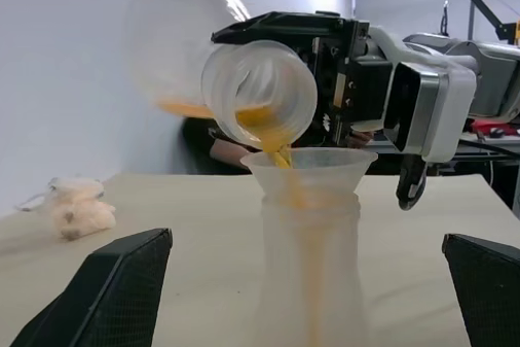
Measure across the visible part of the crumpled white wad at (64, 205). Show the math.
Real span ≈ 9.0 cm
Opposite edges: (56, 178), (75, 239)
Span in pixels = √((75 − 56)² + (239 − 178)²) = 64 px
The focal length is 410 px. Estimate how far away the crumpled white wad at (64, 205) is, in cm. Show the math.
Depth = focal length × real span / span in pixels = 410 × 9.0 / 64 = 57.7 cm
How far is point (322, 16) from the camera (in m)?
0.203
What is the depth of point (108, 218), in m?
0.582
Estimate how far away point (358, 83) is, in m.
0.201
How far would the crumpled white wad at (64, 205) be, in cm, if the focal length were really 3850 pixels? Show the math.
Depth = focal length × real span / span in pixels = 3850 × 9.0 / 64 = 541.4 cm
